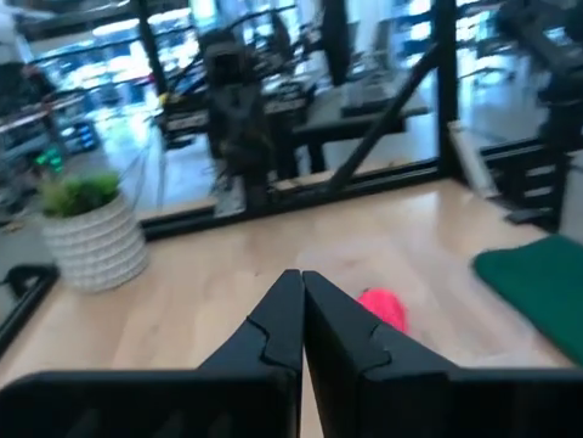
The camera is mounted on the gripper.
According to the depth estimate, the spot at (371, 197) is 28.7 in from the camera.
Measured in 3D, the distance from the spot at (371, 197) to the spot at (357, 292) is 11.2 in.
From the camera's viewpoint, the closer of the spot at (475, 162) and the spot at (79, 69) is the spot at (475, 162).
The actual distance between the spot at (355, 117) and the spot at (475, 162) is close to 16.1 in.
